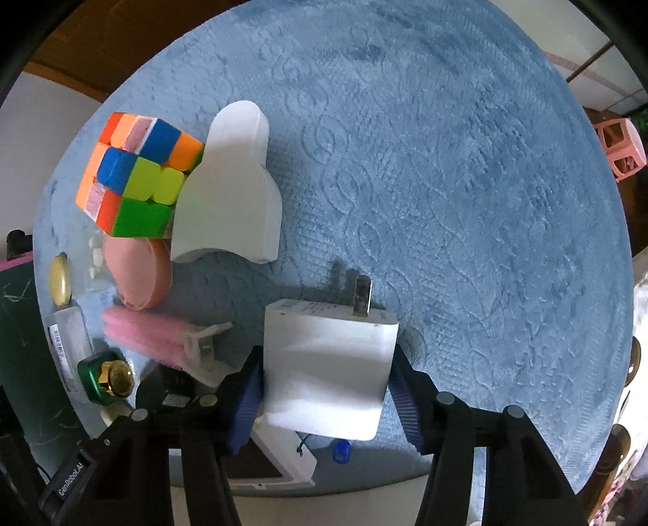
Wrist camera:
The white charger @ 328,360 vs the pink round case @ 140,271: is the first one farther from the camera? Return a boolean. false
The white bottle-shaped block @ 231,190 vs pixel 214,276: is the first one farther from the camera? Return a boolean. false
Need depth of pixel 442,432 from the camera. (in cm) About 6.0 cm.
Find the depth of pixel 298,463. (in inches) Its depth is about 4.2 in.
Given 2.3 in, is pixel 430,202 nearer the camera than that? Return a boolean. false
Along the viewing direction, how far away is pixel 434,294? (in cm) The camera is 11.0 cm from pixel 434,294.
